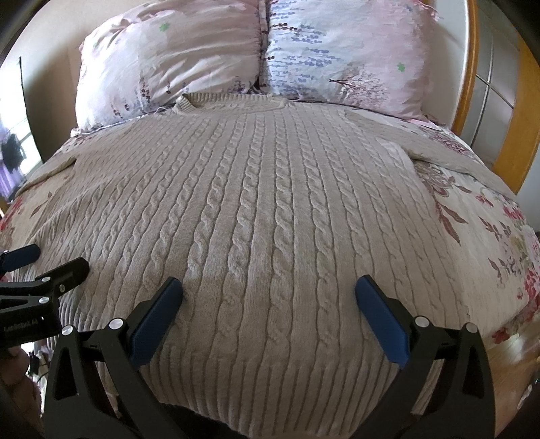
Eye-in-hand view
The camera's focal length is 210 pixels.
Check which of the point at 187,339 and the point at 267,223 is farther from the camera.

point at 267,223

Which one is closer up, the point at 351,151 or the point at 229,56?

point at 351,151

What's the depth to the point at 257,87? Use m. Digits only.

0.398

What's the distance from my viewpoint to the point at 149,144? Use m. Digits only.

0.252

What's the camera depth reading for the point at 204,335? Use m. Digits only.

0.093

